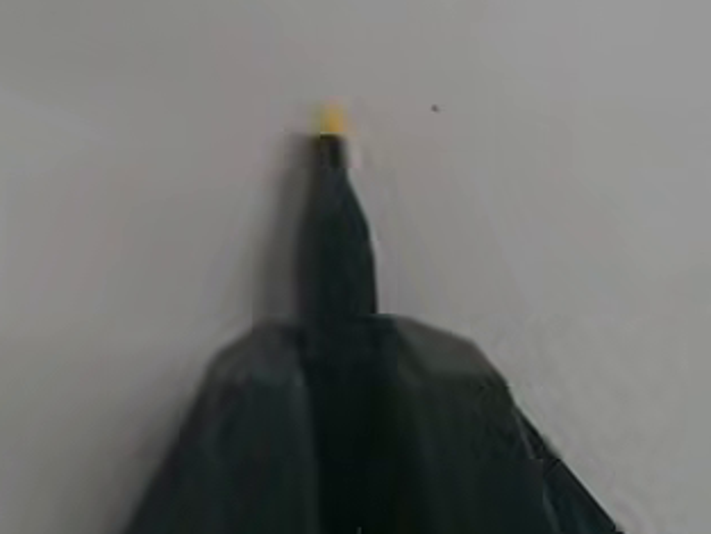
Please tell me the depth of the marker at (335, 221) as seen from the camera.
1: 100 mm 2: 171 mm
1: 100 mm
Please tell me the depth of point (639, 337) as seen from the camera.
1: 109 mm 2: 190 mm
1: 109 mm
Please tell me the depth of point (294, 439) as seen from the camera.
1: 69 mm 2: 107 mm
1: 69 mm
Please tell me the depth of point (657, 521) as seen from the camera.
1: 217 mm 2: 147 mm 3: 322 mm 4: 99 mm
4: 99 mm
Please tell me the depth of point (548, 366) as seen from the camera.
1: 56 mm 2: 201 mm 3: 378 mm 4: 106 mm
4: 106 mm
Please tell me the depth of point (216, 326) as seen from the camera.
1: 36 mm 2: 104 mm 3: 22 mm 4: 62 mm
2: 104 mm
Calculate the distance from the marker at (335, 221) to point (116, 267).
1: 10 mm 2: 48 mm 3: 28 mm 4: 16 mm
3: 28 mm
